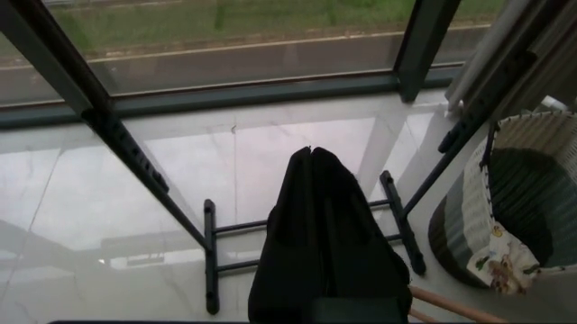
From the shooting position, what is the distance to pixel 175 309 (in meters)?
0.96

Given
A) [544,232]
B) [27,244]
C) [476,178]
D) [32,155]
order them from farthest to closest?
[32,155] → [27,244] → [544,232] → [476,178]

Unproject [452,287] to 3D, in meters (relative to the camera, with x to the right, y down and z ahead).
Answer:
(0.570, 0.430, 0.991)

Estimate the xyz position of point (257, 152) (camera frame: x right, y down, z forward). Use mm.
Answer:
(-122, -43, 1286)

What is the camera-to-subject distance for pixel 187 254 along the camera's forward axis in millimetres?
1052

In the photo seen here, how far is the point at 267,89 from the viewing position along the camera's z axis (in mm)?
1411

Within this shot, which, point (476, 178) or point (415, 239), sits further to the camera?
point (415, 239)

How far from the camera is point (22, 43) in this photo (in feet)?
3.18

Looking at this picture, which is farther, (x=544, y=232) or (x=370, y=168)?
(x=370, y=168)

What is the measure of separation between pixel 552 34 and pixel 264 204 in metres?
1.20

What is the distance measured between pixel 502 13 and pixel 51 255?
1836mm

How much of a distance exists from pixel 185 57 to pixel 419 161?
3.660ft

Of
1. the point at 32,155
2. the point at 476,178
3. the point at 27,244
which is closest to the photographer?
the point at 476,178

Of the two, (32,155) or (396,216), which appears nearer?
(396,216)

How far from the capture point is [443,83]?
1469mm

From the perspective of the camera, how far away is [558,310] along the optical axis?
0.95 m

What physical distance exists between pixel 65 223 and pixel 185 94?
2.394 feet

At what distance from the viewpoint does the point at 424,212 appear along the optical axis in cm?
113.8

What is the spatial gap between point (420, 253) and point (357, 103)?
2.472 ft

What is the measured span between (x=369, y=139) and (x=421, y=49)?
17.13 inches

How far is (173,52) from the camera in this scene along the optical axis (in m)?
1.25

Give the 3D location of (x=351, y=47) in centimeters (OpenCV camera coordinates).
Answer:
(30.1, -52.8, 133.9)

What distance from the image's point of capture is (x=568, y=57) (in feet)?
3.66
